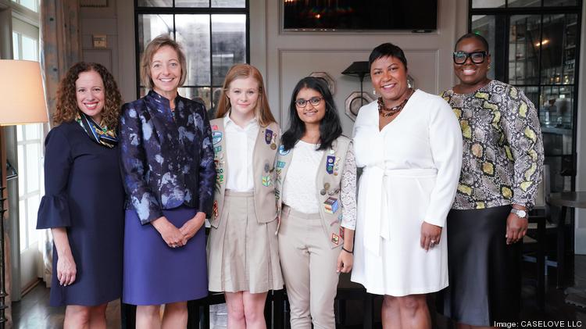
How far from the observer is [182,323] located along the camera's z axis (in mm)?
2260

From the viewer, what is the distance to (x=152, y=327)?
7.18 ft

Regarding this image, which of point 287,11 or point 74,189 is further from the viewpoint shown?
point 287,11

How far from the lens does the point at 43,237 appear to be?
4121 millimetres

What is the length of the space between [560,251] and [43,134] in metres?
3.86

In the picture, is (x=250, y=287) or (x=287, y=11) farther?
(x=287, y=11)

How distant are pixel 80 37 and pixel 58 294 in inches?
128

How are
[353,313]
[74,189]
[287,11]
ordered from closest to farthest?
[74,189]
[353,313]
[287,11]

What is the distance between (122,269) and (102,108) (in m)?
0.66

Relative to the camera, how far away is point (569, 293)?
12.1 ft

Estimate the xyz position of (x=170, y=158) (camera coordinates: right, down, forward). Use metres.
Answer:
(-0.48, -0.02, 2.11)

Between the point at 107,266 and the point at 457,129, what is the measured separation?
1.49m

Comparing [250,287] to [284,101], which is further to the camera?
[284,101]

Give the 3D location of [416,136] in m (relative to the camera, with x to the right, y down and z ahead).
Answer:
(0.50, -0.11, 2.16)

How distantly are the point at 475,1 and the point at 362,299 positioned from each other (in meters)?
3.60

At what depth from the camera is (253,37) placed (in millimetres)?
4969

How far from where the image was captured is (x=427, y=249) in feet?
7.20

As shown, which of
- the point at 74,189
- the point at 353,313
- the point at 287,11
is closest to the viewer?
the point at 74,189

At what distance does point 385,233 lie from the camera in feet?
7.17

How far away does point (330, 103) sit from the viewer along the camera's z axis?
227cm

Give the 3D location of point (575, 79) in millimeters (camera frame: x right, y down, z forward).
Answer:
(2722, -821, 5180)

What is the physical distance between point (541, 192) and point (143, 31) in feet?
12.2

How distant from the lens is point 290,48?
4980 millimetres
